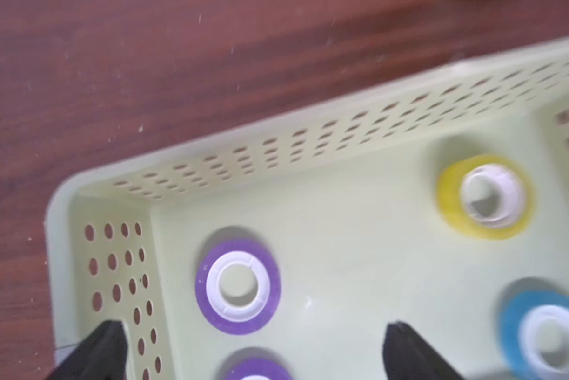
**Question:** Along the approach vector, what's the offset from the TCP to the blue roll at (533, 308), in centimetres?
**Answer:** Estimated 6.2cm.

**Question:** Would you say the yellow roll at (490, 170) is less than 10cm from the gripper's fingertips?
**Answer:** Nope

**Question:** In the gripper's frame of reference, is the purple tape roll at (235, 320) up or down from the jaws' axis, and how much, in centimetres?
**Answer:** Go 8.8cm down.

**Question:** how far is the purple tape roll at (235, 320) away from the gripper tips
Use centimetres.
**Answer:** About 11.0cm straight-line.

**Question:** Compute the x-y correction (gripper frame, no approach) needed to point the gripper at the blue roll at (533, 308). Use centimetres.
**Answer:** It's 16.4cm to the right and 7.6cm down.

